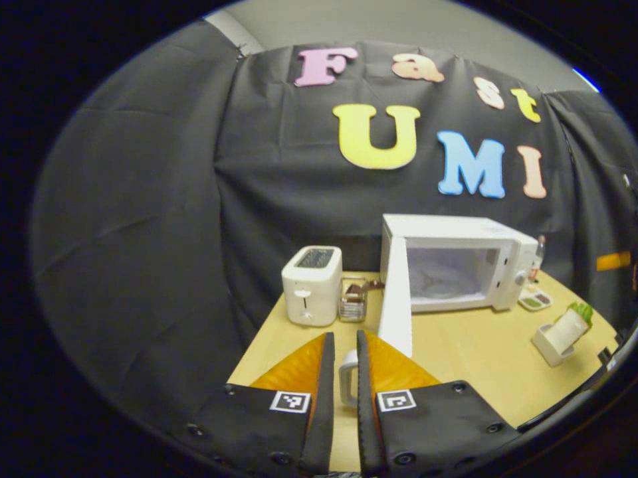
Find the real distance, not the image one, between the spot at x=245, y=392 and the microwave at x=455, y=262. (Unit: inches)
Roughly 31.4 in.

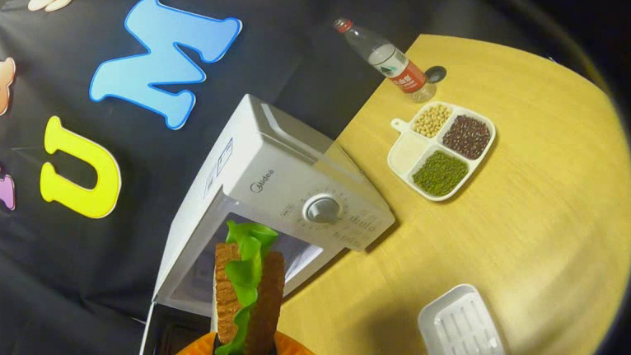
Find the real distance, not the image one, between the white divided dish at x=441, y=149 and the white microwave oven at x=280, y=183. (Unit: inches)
Roughly 10.1 in.

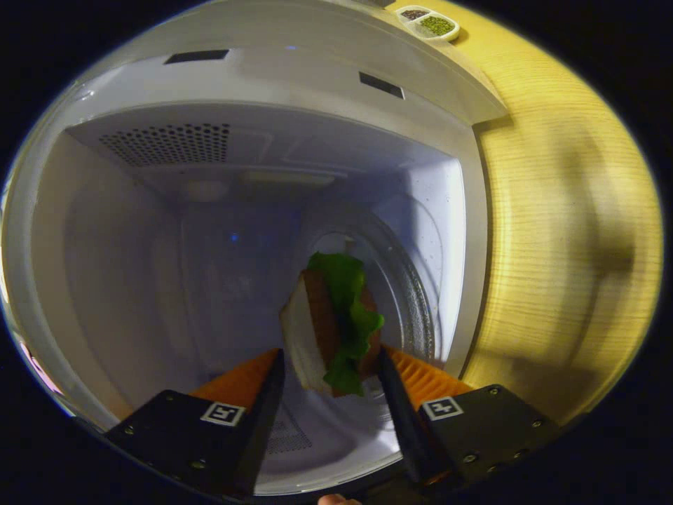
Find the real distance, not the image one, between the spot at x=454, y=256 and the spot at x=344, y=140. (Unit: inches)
Roughly 3.5 in.

